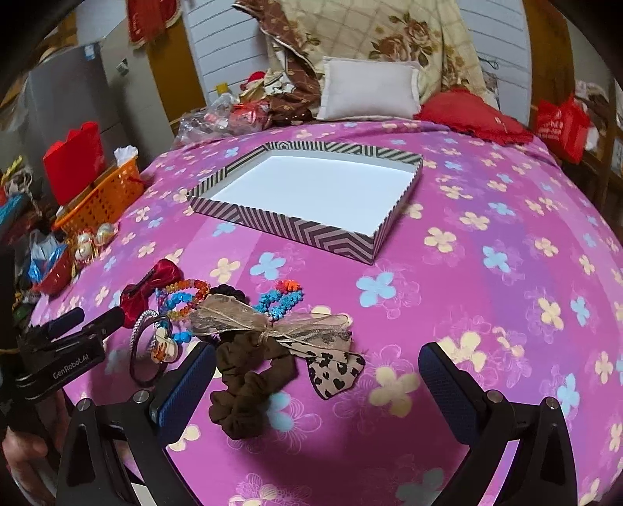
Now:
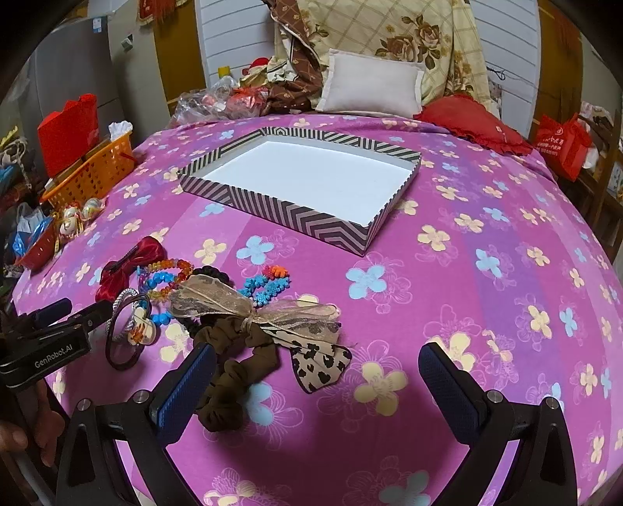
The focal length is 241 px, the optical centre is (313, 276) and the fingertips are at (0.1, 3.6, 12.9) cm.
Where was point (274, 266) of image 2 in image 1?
[287, 280]
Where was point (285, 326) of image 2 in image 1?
[299, 338]
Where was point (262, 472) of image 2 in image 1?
[284, 475]
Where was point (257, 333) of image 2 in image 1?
[274, 346]
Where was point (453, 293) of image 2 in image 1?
[462, 292]
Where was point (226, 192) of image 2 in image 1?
[235, 211]
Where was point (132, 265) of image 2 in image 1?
[150, 287]
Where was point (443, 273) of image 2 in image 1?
[451, 273]
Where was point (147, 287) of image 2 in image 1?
[166, 307]
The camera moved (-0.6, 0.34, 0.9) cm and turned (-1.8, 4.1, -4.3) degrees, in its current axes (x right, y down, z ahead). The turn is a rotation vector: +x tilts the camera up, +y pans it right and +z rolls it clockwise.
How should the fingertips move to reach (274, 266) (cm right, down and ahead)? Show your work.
Match in image 1: (287, 280)
Lens distortion: small
With the camera's turn undone = (287, 280) rotated by (1.8, -4.1, 4.3) degrees = (269, 270)
Shift in x = 269 − 274 = -5 px, too small to triangulate
Depth by eye ≈ 21.6 cm
Right of the camera = (x − centre x) × depth / focal length = (274 − 313) × 21.6 / 241 = -3.5 cm
Down from the camera = (y − centre y) × depth / focal length = (266 − 276) × 21.6 / 241 = -0.9 cm
From the fingertips = (right, down, depth) − fingertips = (-3.5, -0.9, 21.6) − (0.1, 3.6, 12.9) = (-3.6, -4.5, 8.7) cm
Between the fingers? no
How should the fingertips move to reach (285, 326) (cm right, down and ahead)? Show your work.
Match in image 1: (299, 338)
Lens distortion: small
With the camera's turn undone = (299, 338) rotated by (1.8, -4.1, 4.3) degrees = (277, 329)
Shift in x = 277 − 285 = -8 px, too small to triangulate
Depth by eye ≈ 15.2 cm
Right of the camera = (x − centre x) × depth / focal length = (285 − 313) × 15.2 / 241 = -1.8 cm
Down from the camera = (y − centre y) × depth / focal length = (326 − 276) × 15.2 / 241 = 3.2 cm
From the fingertips = (right, down, depth) − fingertips = (-1.8, 3.2, 15.2) − (0.1, 3.6, 12.9) = (-1.9, -0.4, 2.3) cm
Between the fingers? no
